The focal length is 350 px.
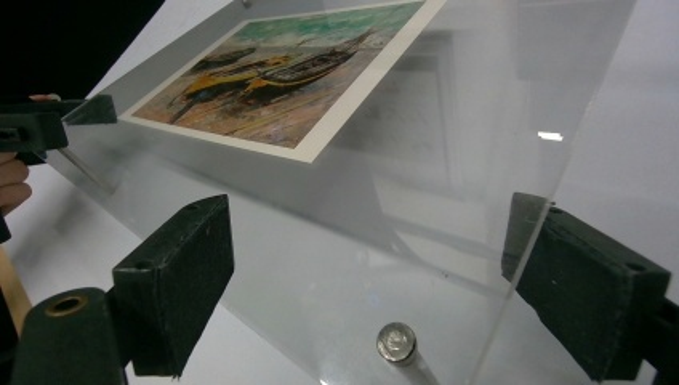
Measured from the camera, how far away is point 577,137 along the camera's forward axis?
135 millimetres

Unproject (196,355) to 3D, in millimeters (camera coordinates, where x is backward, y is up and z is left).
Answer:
(-173, -82, 71)

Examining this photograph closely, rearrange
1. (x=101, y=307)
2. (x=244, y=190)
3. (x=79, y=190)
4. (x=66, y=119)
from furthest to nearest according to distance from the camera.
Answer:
(x=79, y=190)
(x=66, y=119)
(x=244, y=190)
(x=101, y=307)

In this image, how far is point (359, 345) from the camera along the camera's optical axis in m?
0.137

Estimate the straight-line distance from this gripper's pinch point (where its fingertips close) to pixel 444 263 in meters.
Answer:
0.046

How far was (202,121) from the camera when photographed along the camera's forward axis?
184 mm

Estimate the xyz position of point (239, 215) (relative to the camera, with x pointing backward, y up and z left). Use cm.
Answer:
(-20.8, -1.4, 5.9)

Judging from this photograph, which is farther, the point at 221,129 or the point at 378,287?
the point at 221,129

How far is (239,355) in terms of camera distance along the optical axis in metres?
0.162

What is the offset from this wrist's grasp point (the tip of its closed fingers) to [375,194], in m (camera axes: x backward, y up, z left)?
(-0.056, 0.005, -0.009)

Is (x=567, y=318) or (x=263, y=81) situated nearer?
(x=567, y=318)

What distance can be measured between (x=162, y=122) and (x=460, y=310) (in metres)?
0.184

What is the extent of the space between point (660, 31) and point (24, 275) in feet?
1.510

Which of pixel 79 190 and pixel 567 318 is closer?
pixel 567 318

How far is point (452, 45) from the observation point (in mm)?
191

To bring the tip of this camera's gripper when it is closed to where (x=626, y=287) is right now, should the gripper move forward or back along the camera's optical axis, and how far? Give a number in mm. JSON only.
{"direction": "back", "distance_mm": 51}

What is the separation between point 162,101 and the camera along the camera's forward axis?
0.223 m

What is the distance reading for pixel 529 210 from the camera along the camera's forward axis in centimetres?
11.6

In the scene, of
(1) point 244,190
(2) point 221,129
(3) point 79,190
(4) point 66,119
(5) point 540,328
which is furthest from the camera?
(3) point 79,190

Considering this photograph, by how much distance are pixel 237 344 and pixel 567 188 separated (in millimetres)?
156

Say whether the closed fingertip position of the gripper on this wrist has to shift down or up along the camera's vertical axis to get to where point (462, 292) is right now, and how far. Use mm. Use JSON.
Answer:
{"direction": "down", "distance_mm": 31}

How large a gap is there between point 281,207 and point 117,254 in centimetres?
14.5

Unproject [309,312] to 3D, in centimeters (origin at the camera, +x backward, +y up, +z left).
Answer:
(-15.5, -5.3, 1.3)

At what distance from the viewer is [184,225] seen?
7.7 centimetres

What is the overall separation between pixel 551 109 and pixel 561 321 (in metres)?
0.102

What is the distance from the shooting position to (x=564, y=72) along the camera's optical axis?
15.1cm

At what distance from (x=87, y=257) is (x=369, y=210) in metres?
0.238
